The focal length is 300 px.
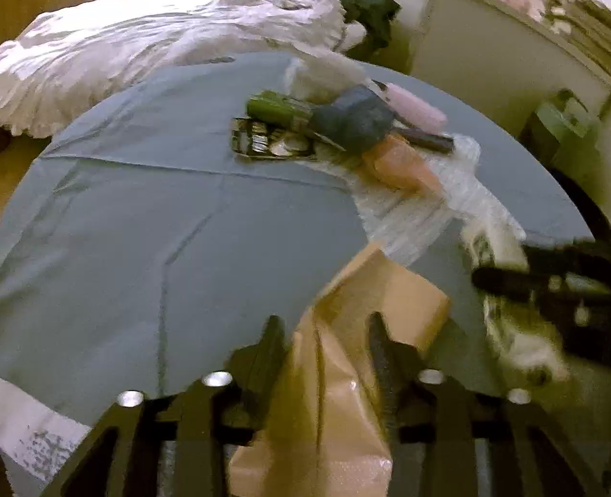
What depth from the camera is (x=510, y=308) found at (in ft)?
0.428

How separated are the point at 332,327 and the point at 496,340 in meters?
0.092

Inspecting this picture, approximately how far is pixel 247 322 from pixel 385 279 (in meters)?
0.072

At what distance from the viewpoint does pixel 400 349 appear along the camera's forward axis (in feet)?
0.308

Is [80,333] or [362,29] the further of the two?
[362,29]

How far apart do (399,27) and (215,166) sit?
186.5 centimetres

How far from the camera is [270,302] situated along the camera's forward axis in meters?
0.141

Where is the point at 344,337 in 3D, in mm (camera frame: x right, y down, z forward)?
(17, 39, 125)

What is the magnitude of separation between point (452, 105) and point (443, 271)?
0.278 m

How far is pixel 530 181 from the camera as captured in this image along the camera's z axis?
25.1cm

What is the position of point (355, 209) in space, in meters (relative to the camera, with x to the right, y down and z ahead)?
(0.031, -0.024, 0.186)

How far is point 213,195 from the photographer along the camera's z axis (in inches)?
6.92

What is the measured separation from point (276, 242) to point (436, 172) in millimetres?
151

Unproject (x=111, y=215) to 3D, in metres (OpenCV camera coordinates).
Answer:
(-0.120, -0.020, 0.155)

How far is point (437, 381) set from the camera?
0.240 feet

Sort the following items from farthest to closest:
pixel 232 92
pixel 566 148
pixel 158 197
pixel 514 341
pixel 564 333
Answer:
1. pixel 566 148
2. pixel 232 92
3. pixel 158 197
4. pixel 514 341
5. pixel 564 333

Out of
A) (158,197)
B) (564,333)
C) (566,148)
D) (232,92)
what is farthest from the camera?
(566,148)

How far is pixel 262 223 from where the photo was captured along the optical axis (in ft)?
0.553

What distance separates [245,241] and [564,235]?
287 millimetres

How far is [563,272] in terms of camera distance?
0.129 m

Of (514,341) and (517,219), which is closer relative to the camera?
(514,341)

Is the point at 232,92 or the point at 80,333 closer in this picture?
the point at 80,333

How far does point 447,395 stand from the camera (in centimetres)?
6.7
